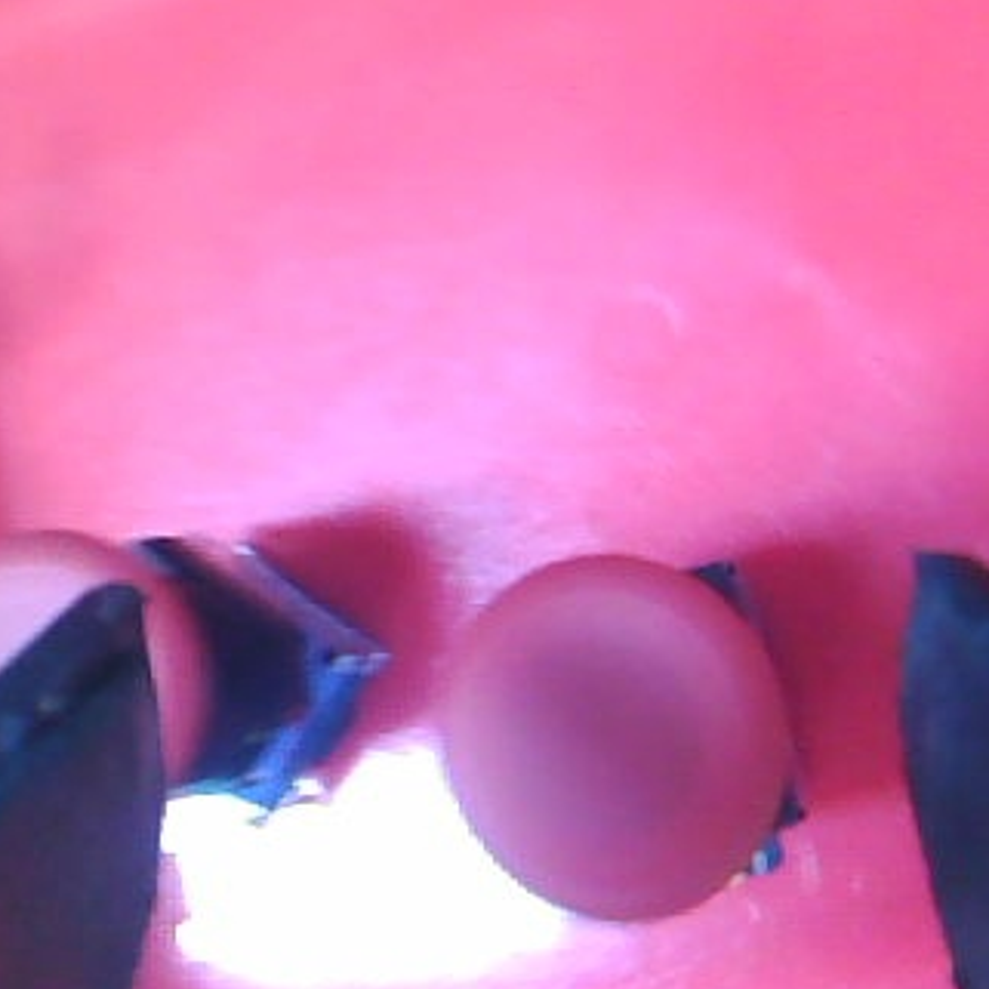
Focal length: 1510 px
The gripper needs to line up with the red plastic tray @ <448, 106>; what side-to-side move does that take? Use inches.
0.6 in to the left.
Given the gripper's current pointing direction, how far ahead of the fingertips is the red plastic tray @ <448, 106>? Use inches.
6.2 in.
